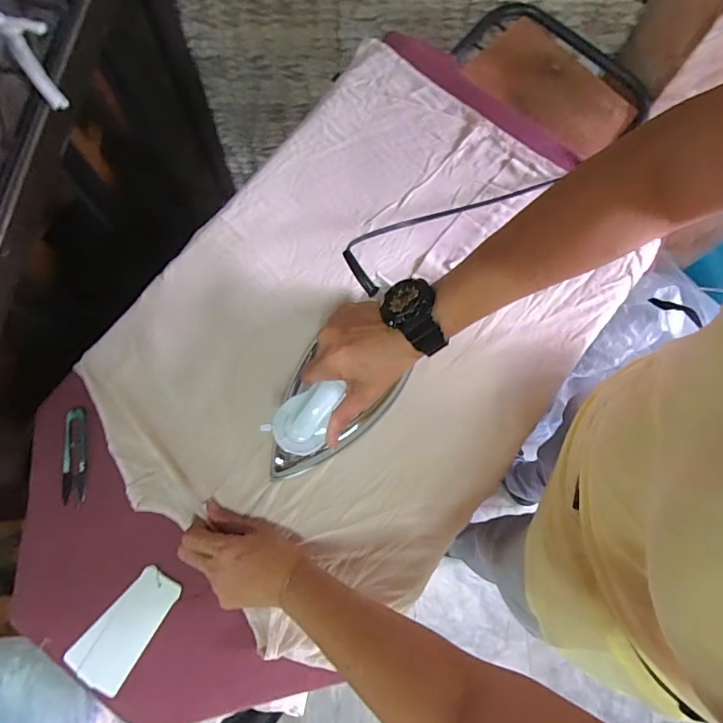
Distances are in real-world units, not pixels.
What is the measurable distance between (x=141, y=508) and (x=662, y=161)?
1.837ft

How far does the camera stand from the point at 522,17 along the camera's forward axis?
2.280ft

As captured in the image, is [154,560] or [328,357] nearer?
[328,357]

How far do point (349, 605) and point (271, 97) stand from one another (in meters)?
0.862

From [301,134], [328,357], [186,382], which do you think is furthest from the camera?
[301,134]

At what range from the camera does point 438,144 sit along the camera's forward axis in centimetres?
61.1

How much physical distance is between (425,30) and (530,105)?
0.765 ft

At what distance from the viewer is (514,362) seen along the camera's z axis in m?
0.558

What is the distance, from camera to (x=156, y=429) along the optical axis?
20.34 inches

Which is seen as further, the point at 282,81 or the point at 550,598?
the point at 282,81

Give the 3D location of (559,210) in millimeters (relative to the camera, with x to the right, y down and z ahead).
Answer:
(148, -112, 344)

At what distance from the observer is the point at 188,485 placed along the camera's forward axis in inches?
19.88

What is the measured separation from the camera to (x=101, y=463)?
51.1cm

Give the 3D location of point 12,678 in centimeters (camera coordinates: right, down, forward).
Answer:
(-68.7, 62.4, 90.6)

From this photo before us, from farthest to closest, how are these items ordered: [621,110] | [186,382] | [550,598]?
[621,110] → [186,382] → [550,598]

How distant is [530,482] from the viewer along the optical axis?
1.062 meters

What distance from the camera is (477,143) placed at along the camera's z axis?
61.3 centimetres

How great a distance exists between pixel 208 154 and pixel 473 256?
78.4cm

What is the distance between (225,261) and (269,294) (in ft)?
0.220

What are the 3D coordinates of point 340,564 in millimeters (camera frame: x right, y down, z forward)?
(-23, 222, 504)

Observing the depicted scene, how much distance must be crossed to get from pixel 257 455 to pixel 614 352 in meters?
0.817

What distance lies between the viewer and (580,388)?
0.981 meters

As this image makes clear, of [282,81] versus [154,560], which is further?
[282,81]
